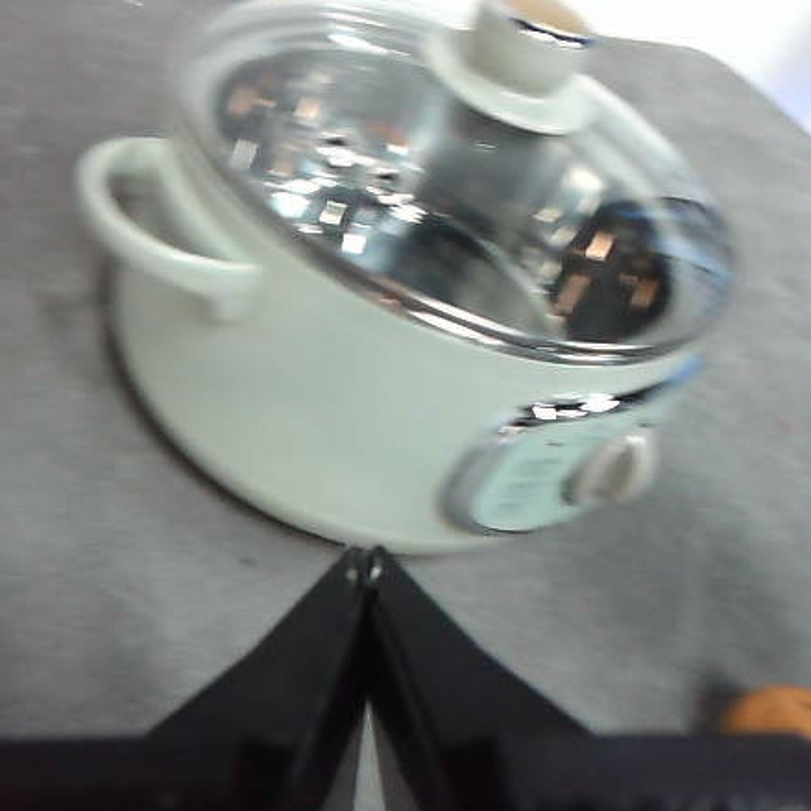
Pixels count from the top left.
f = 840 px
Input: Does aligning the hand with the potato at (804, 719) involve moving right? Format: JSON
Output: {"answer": true}
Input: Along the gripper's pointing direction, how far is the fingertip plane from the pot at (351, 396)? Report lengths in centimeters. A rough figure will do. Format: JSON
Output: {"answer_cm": 15}
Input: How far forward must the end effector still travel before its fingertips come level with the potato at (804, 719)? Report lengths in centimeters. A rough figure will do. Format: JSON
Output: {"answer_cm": 16}
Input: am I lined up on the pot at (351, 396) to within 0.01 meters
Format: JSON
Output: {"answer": false}
